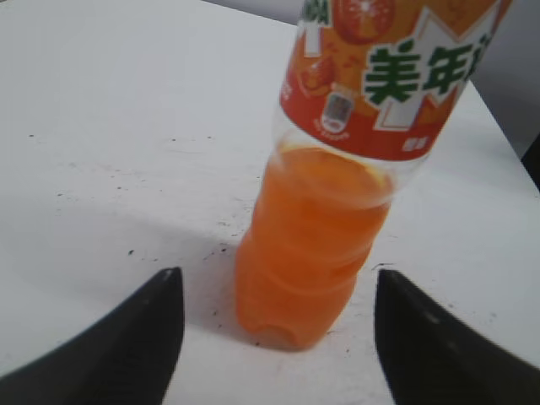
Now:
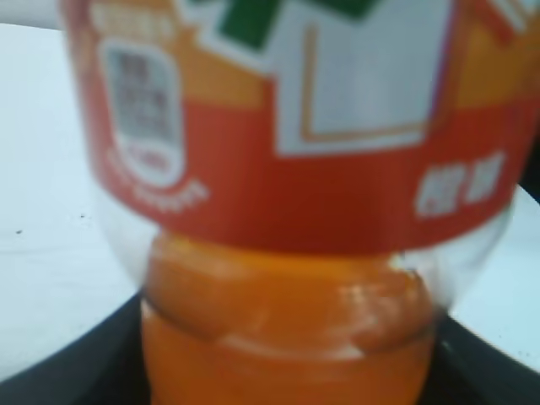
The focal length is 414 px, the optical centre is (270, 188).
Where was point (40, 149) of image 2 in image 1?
[178, 95]
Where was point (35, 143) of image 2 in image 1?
[175, 90]
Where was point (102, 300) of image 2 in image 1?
[226, 190]
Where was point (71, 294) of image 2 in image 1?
[209, 183]
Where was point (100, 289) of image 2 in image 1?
[224, 184]
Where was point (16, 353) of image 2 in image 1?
[185, 205]
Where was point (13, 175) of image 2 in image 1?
[164, 110]
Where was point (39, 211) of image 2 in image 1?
[184, 135]
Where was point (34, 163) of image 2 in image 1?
[176, 104]
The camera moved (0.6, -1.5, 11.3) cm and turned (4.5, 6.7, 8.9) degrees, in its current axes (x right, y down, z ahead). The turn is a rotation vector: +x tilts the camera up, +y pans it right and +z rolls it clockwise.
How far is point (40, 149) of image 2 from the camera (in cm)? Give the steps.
Match in image 1: (178, 95)
Lens distortion: small
With the camera's turn undone = (178, 95) rotated by (-4.5, -6.7, -8.9) degrees = (116, 145)
Disparity in x = 116 - 40 = 76 px
Pixels from centre = 116 - 270 = -154 px
Depth = (focal length · move right - pixels from centre · move ahead) / disparity = (414 · 0.6 - (-154) · 11.3) / 76 = (248.4 - (-1740.2)) / 76 = 1988.6 / 76 = 26.2 cm
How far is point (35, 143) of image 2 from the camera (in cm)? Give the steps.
Match in image 1: (175, 90)
Lens distortion: small
With the camera's turn undone = (175, 90) rotated by (-4.5, -6.7, -8.9) degrees = (112, 141)
Disparity in x = 112 - 35 = 77 px
Pixels from centre = 112 - 270 = -158 px
Depth = (focal length · move right - pixels from centre · move ahead) / disparity = (414 · 0.6 - (-158) · 11.3) / 77 = (248.4 - (-1785.4)) / 77 = 2033.8 / 77 = 26.4 cm
